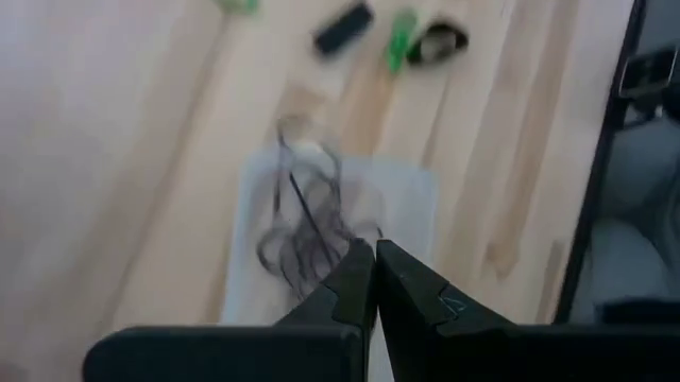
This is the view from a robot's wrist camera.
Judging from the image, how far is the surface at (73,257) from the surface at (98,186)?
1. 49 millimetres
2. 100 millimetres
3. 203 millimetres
1.

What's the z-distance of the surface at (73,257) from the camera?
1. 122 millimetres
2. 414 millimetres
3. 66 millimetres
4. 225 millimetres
4.

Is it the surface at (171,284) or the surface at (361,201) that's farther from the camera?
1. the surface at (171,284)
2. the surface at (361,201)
2.

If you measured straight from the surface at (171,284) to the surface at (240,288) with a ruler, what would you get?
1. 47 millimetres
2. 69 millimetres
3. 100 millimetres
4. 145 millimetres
1.

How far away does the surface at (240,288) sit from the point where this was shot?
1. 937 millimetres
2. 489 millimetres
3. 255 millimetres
3.

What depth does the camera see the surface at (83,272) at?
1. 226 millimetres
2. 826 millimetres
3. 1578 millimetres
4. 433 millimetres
1.

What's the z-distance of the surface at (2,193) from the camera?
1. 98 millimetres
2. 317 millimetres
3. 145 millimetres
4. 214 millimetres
4.

